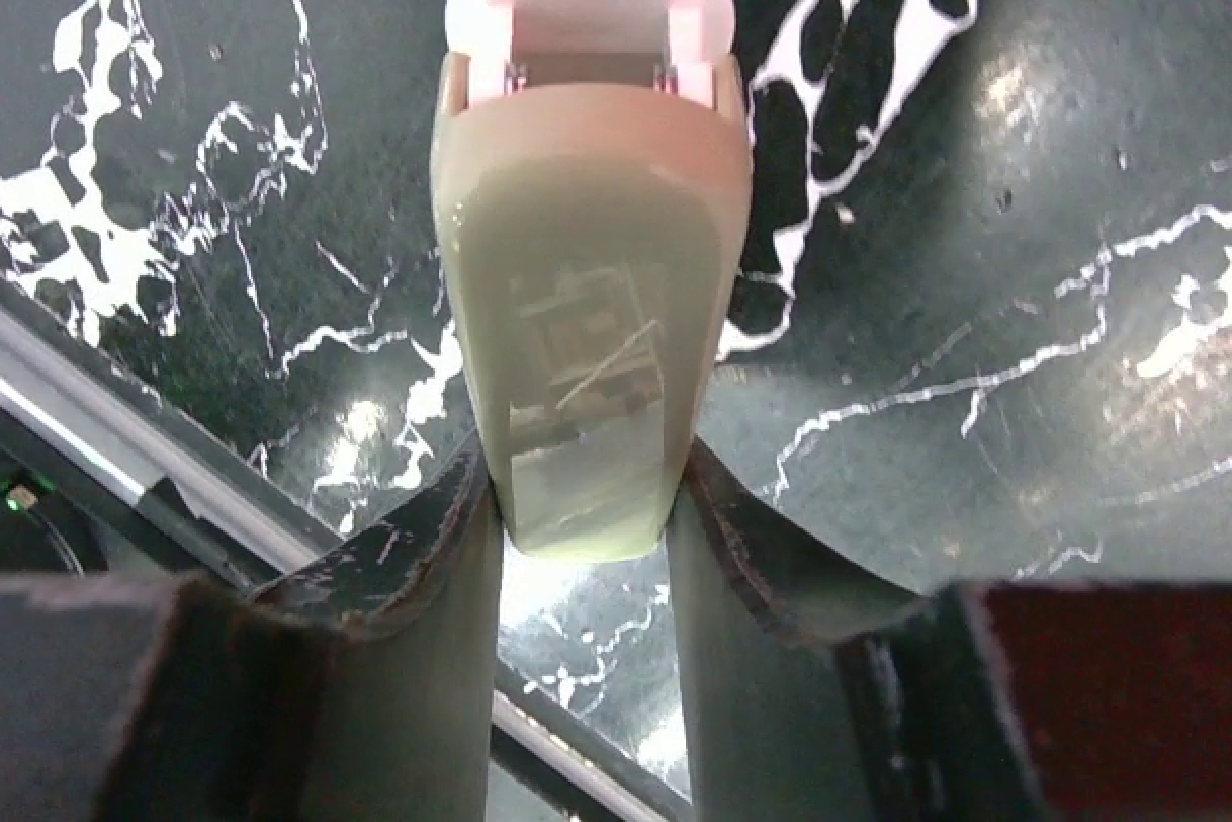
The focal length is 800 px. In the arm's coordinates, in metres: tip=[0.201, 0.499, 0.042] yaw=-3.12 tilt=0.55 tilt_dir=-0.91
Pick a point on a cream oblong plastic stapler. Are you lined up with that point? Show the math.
Cream oblong plastic stapler: pixel (589, 152)
Spot straight below the gripper: (591, 447)
Offset right in the picture ≈ 0.023 m
Offset up in the picture ≈ 0.068 m
Picture right, in the arm's axes = (cos(yaw), sin(yaw)) = (cos(-3.12), sin(-3.12)) = (-1.000, -0.022)
Picture up, in the arm's axes = (-sin(yaw), cos(yaw)) = (0.022, -1.000)
Move = offset right · picture right + offset up · picture up = 0.023 · (-1.000, -0.022) + 0.068 · (0.022, -1.000) = (-0.022, -0.069) m
Goal = tip + move = (0.201, 0.499) + (-0.022, -0.069) = (0.179, 0.430) m
Length of the move = √((-0.022)² + (-0.069)²) = 0.072 m
Lined up (within 0.02 m)? 0.072 ≥ 0.02, so no
